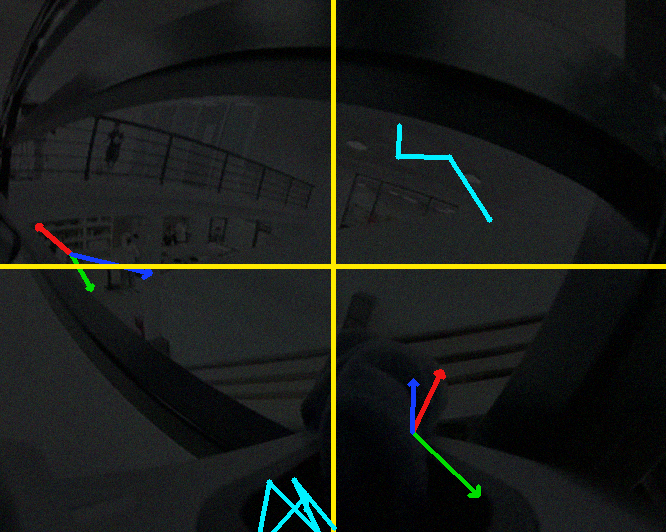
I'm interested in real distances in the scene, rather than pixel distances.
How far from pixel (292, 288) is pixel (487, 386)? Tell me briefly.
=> Somewhere around 1.54 meters.
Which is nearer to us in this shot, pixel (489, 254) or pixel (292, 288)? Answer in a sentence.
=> Pixel (489, 254) is nearer.
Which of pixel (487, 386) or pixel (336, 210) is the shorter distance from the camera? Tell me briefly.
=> Pixel (487, 386).
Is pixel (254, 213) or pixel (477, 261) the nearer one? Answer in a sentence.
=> That would be pixel (477, 261).
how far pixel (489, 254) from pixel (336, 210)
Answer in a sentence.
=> It comes to 7.13 meters.
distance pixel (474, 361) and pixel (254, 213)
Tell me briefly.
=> Looks like 5.57 meters.
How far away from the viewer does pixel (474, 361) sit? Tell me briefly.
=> 1.31 meters.
